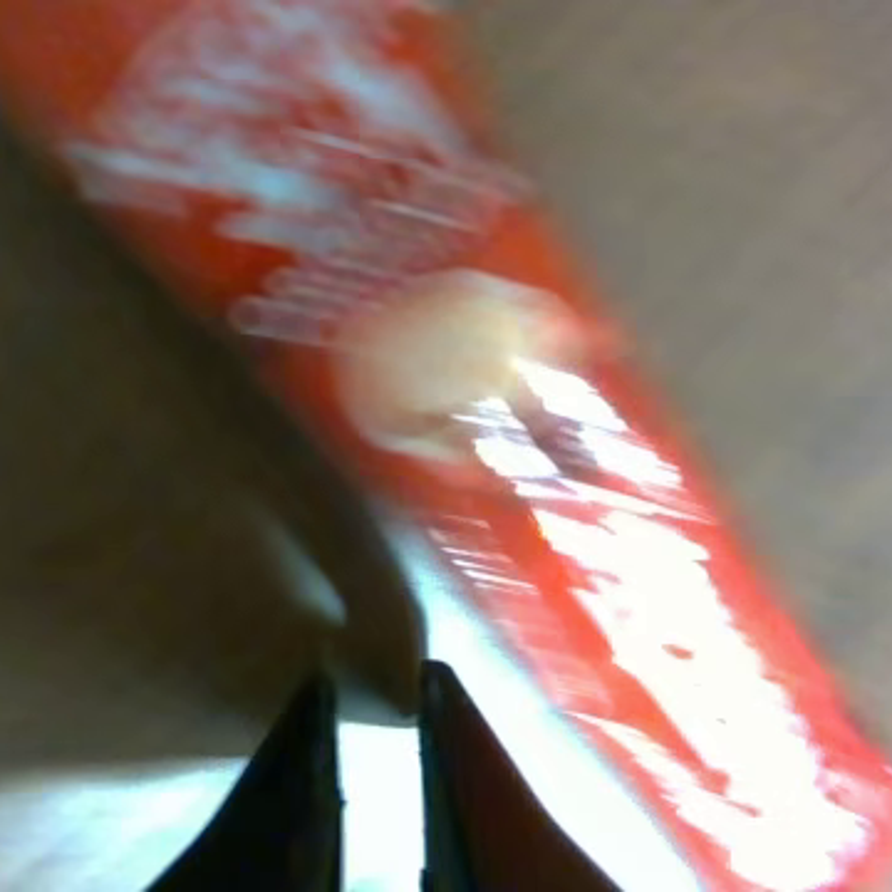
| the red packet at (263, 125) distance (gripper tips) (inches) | 3 |
